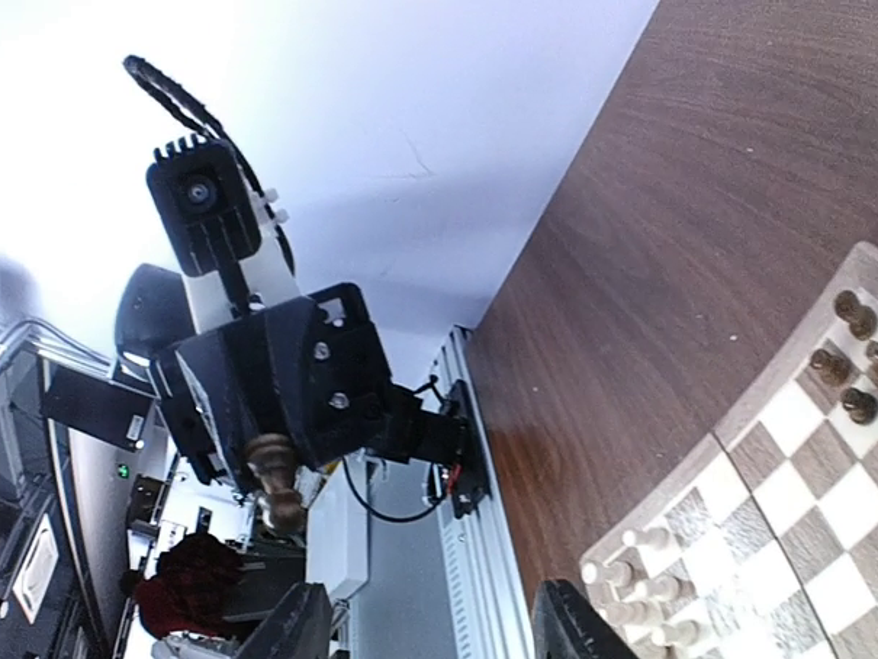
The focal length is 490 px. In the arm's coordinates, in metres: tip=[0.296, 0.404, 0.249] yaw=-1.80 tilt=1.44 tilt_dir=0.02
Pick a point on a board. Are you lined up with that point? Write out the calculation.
Board: at (769, 508)
Going straight down, the gripper lands at: (844, 609)
Gap right in the image ≈ -0.007 m
Gap up in the image ≈ 0.065 m
Image right, in the arm's axes = (cos(yaw), sin(yaw)) = (cos(-1.80), sin(-1.80)) = (-0.227, -0.974)
Image up, in the arm's axes = (-sin(yaw), cos(yaw)) = (0.974, -0.227)
Move = gap right * image right + gap up * image up = -0.007 * (-0.227, -0.974) + 0.065 * (0.974, -0.227) = (0.065, -0.008) m
New position = tip + move = (0.296, 0.404) + (0.065, -0.008) = (0.361, 0.396) m
Length of the move = sqrt(0.065^2 + (-0.008)^2) = 0.065 m
Lined up (within 0.02 m)? 0.065 >= 0.02, so no
